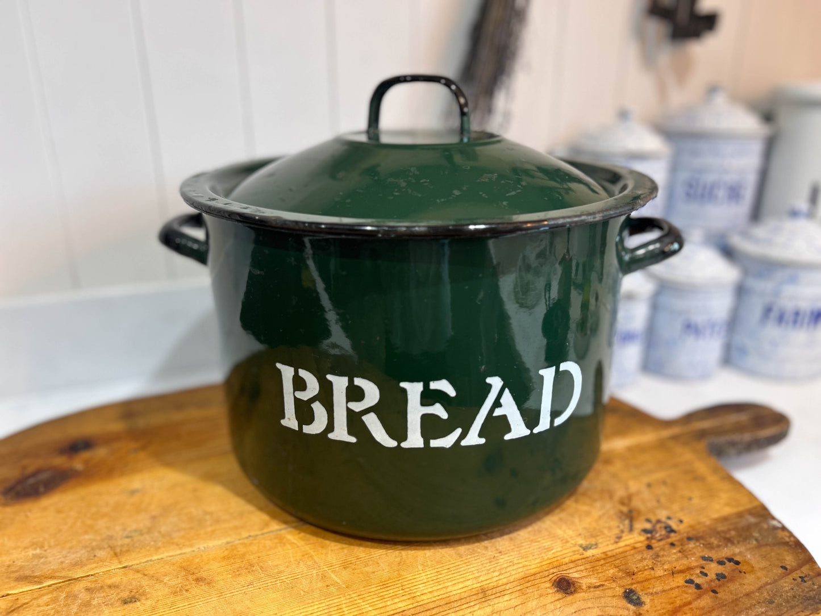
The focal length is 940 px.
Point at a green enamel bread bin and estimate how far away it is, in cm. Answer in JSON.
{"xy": [419, 322], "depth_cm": 57.7}
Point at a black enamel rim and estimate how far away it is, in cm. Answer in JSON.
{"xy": [245, 213], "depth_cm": 56.7}
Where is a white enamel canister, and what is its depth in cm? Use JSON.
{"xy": [713, 166], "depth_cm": 103.0}
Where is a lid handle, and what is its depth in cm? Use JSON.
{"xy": [417, 78], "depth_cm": 64.7}
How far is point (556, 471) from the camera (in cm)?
65.3
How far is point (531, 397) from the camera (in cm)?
61.3
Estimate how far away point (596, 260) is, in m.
0.617
